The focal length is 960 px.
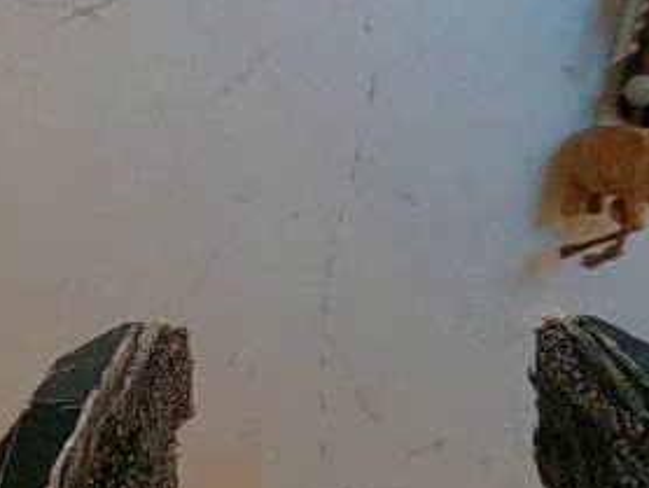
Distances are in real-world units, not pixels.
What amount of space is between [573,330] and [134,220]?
85 mm

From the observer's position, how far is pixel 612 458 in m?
0.091

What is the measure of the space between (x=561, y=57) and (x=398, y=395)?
0.232 ft

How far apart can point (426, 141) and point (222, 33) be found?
1.63 inches

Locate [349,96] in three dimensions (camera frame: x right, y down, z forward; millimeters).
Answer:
(4, -26, 165)

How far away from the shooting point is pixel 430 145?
0.172 meters

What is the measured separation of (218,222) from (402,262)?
0.036 meters

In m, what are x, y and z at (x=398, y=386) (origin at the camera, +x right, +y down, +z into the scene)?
(0.014, 0.028, 0.188)

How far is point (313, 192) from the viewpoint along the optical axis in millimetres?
171

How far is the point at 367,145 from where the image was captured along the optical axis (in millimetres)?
170

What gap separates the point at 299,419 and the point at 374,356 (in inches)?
0.76

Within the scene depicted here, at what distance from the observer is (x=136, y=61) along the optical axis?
0.155 m

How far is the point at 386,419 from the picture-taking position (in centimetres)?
19.0

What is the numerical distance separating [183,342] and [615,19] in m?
0.100

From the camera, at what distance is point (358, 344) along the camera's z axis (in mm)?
183

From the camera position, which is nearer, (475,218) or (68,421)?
(68,421)

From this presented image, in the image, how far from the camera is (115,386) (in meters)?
0.093

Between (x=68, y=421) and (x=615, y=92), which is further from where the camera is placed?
(x=615, y=92)

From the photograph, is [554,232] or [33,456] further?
[554,232]

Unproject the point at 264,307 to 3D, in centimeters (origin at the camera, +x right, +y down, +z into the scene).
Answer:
(-1.1, 1.2, 17.7)

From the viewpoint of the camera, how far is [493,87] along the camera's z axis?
0.169 m
